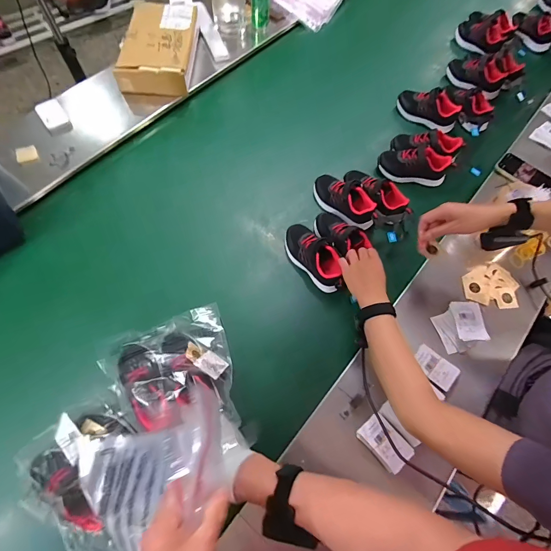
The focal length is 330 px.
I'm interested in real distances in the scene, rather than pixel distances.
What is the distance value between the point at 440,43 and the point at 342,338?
110.2cm

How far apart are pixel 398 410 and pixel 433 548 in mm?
209

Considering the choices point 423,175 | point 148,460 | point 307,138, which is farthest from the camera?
point 307,138

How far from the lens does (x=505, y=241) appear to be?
588 mm

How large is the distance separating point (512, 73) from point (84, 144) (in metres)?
1.183

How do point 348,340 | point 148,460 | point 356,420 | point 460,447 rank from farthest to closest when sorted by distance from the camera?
point 348,340 → point 356,420 → point 148,460 → point 460,447

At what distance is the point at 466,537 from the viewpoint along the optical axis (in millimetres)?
288

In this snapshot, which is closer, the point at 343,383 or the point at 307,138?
the point at 343,383

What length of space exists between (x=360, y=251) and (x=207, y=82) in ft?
2.228

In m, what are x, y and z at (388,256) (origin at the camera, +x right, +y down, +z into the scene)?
(0.263, -0.045, 0.781)

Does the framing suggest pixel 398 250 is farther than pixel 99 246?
No

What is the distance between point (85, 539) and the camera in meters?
0.522

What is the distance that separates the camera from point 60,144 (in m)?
0.818

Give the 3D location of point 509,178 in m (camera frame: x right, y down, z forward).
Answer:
(0.581, -0.241, 0.828)

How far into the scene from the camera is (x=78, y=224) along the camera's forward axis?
2.887 feet

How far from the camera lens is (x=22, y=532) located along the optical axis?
0.551 metres

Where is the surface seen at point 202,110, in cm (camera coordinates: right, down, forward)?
(-21.4, -48.1, 97.3)

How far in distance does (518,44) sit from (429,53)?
265 mm

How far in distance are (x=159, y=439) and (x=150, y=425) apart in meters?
0.033

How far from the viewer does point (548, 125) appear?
91.0 centimetres

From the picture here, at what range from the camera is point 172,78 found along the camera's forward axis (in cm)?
85.4

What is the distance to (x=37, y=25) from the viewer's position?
5.243 ft

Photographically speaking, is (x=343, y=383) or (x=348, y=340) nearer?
(x=343, y=383)
